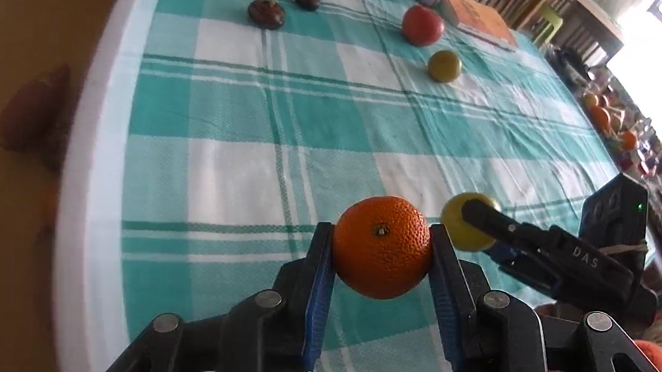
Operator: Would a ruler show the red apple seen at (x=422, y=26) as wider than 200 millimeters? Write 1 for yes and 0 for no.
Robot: 0
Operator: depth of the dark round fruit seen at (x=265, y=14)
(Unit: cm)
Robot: ~37.5 centimeters
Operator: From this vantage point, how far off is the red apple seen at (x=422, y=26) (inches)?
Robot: ~20.2 inches
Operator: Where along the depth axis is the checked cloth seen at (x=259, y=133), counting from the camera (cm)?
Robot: ~29.6 centimeters
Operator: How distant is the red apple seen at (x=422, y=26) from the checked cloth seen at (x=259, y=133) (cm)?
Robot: ~32.5 centimeters
